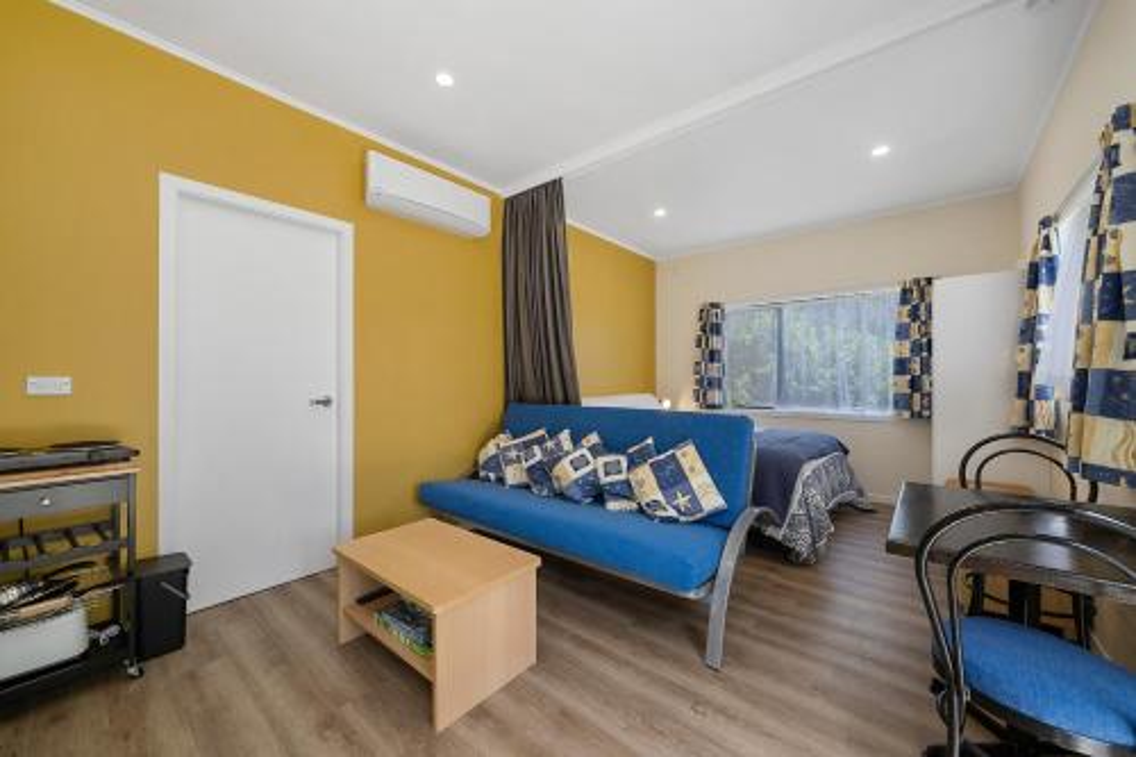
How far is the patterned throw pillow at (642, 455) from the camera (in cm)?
249.2
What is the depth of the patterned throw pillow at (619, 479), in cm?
241.0
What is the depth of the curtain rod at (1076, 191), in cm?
216.7
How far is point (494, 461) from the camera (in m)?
3.031
